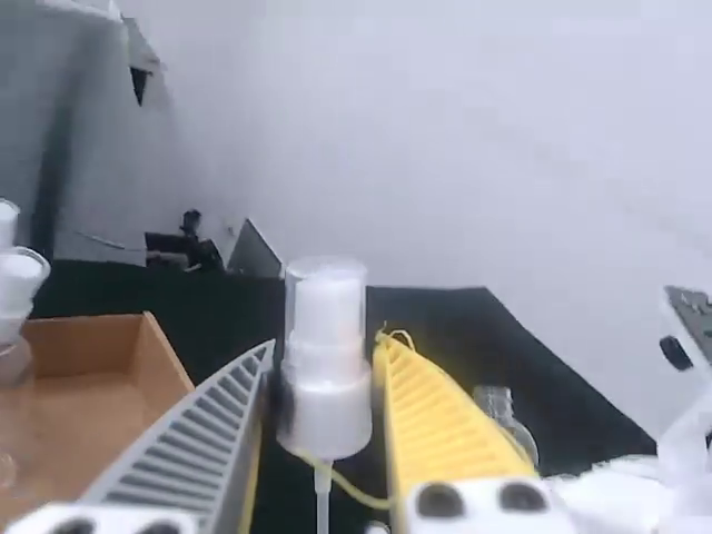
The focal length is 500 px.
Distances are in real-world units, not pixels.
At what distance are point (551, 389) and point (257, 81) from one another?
1.06 m

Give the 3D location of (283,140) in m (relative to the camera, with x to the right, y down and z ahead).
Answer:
(-0.155, -0.306, 1.289)

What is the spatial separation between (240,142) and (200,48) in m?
0.32

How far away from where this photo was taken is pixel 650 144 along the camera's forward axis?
68.8 centimetres

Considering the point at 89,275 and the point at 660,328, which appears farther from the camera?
the point at 660,328

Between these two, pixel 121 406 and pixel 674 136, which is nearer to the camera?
pixel 121 406

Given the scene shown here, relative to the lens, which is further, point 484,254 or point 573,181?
point 484,254

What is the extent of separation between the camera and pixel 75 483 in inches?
12.01

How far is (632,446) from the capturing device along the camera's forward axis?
2.068ft

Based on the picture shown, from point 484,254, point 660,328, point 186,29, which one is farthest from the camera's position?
point 186,29

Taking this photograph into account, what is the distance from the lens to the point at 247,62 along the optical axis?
1366mm

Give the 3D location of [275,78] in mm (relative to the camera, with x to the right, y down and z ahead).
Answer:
(-175, -466, 1292)

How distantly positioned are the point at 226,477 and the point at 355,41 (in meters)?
1.12

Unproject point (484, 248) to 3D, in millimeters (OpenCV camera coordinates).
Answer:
(248, -21, 886)

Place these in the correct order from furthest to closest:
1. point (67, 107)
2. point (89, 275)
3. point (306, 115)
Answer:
point (306, 115) > point (67, 107) > point (89, 275)

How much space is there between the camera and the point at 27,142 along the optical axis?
584 mm

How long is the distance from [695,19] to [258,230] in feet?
3.42

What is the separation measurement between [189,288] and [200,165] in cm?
115.8

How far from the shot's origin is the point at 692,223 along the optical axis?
655 mm

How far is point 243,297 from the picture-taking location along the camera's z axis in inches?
22.34

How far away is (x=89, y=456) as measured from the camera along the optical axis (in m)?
0.33

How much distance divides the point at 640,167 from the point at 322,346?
0.73 m

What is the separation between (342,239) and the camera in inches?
45.07
